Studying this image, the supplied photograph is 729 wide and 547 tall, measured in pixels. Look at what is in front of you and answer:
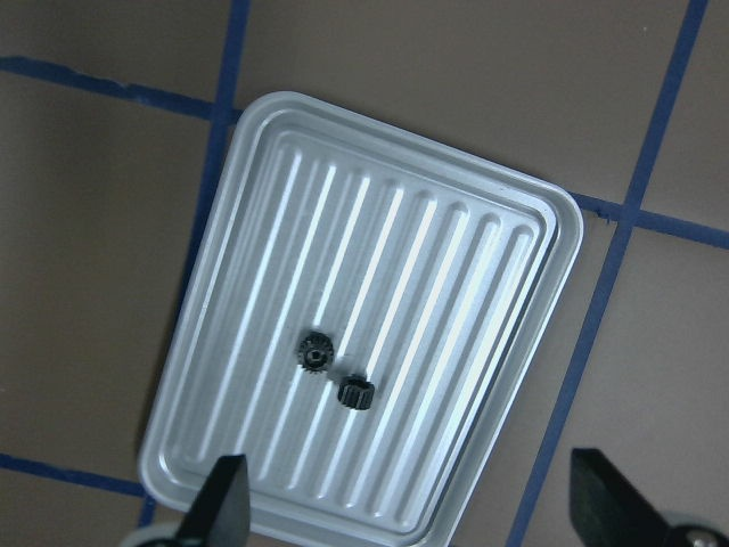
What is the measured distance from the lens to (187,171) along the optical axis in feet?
0.954

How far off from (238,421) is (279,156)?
0.161m

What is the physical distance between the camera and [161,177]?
29.1 centimetres

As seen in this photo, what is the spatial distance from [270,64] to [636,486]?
0.344 meters

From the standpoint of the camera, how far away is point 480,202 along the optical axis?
0.972 ft

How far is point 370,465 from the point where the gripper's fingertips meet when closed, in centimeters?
18.3

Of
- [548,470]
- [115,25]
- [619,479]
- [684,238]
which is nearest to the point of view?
[619,479]

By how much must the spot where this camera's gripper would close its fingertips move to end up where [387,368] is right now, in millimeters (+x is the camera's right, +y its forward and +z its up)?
(-1, 157, 1)

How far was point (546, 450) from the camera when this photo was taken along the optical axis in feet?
1.098

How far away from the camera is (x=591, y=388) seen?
0.327m

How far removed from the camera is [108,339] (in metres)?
0.311

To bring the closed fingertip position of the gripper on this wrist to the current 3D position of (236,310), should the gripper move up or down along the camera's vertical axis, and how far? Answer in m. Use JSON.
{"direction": "up", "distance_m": 0.036}

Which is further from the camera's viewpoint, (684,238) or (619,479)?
(684,238)

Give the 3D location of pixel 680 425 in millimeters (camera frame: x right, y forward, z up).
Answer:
(197, 335, -99)

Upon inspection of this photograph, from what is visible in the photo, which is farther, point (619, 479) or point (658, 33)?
point (658, 33)

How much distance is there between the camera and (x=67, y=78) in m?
0.279

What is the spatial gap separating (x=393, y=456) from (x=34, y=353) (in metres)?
0.226

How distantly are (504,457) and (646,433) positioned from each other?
0.092m

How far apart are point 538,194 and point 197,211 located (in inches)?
7.55

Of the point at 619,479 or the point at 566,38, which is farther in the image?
the point at 566,38

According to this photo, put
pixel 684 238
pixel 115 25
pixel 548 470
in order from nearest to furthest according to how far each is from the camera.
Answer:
pixel 115 25 < pixel 684 238 < pixel 548 470

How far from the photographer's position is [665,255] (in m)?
0.311

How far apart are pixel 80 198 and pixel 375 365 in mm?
192

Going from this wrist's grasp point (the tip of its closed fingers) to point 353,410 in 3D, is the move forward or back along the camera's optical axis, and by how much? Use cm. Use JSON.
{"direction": "forward", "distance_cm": 16.3}

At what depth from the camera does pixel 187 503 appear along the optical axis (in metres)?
0.325

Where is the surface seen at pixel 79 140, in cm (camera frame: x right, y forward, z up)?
(-15.9, 28.6, 7.0)

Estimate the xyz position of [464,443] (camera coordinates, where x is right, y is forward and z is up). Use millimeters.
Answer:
(58, 330, -109)
